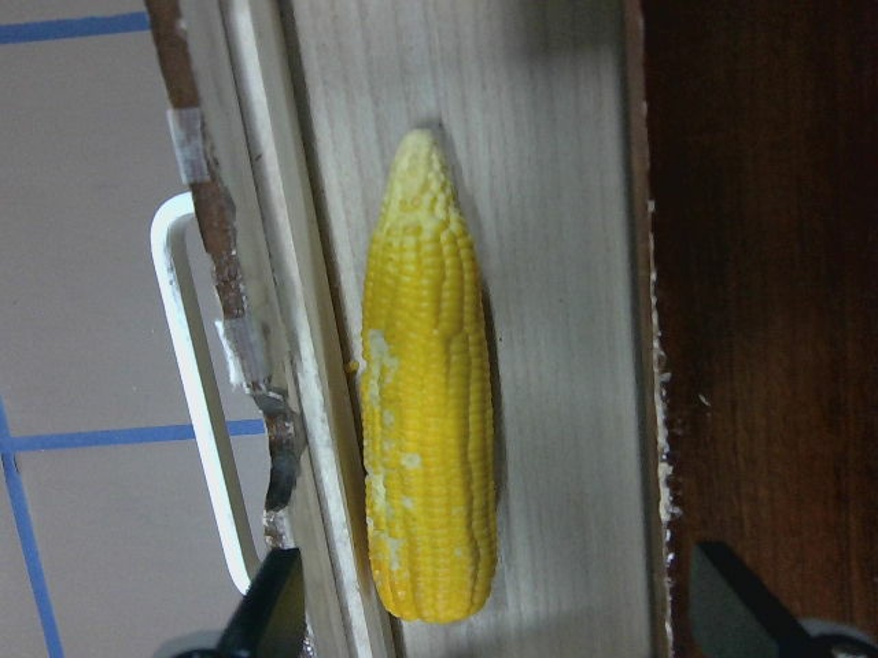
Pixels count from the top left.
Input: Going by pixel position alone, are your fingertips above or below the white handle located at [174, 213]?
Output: below
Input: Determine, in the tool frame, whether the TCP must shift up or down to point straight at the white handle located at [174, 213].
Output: up
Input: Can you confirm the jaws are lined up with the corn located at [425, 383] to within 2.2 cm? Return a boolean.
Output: false
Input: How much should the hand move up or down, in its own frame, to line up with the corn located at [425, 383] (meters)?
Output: up 0.033
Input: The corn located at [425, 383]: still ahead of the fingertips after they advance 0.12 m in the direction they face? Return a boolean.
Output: false
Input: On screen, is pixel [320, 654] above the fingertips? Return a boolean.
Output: false
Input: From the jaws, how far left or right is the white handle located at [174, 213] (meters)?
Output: left 0.108
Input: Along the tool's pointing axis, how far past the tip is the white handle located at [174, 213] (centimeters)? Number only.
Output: 7.5
